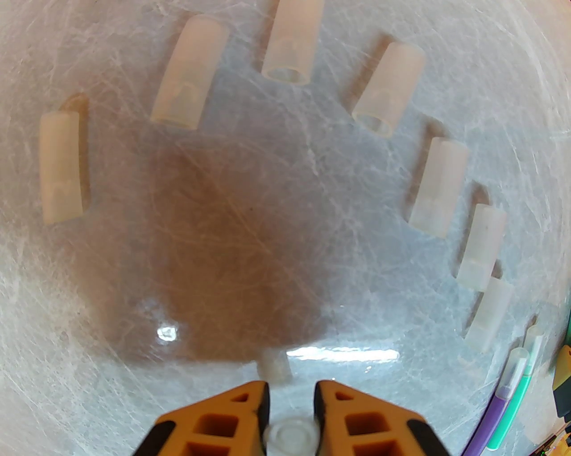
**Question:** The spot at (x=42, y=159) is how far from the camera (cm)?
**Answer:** 7.6 centimetres

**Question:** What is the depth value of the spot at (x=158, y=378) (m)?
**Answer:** 0.100 metres

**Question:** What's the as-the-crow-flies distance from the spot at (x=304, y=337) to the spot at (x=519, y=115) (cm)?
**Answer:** 15.4 centimetres

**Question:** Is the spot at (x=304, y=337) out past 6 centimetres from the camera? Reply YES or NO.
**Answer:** YES

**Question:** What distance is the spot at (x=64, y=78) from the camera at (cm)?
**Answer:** 7.2 centimetres

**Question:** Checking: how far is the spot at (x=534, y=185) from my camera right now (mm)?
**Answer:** 116 millimetres

